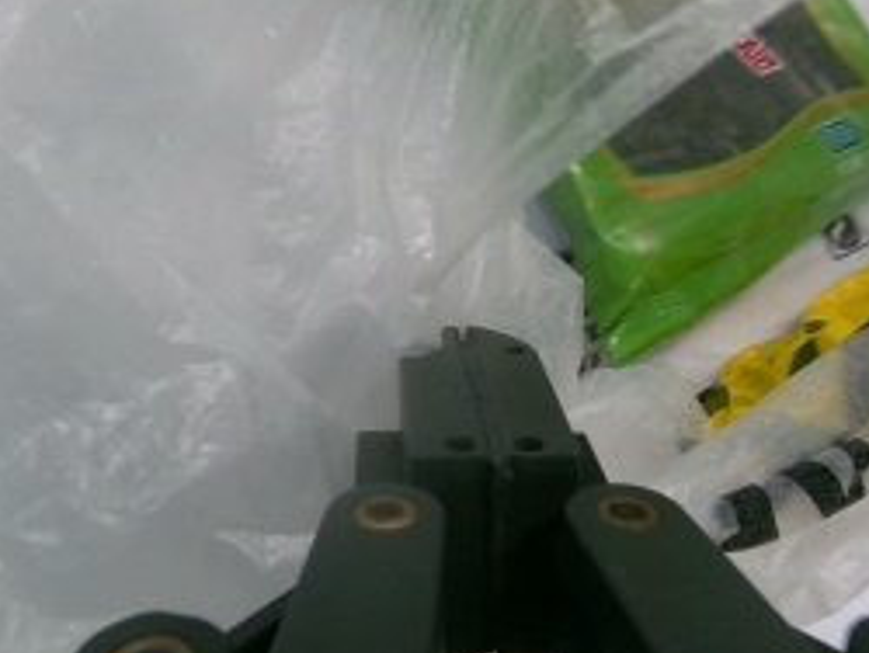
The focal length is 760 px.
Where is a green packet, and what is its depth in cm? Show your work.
Location: (790, 130)
Edge pixels: (671, 95), (781, 255)
Size in pixels = sqrt((781 - 671)**2 + (255 - 95)**2) = 194 px
Actual size ~ 4.2 cm
Distance from the camera = focal length * actual size / size in pixels = 760 * 4.2 / 194 = 16.5 cm
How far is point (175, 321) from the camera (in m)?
0.109
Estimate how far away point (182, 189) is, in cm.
12.1
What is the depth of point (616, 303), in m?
0.127
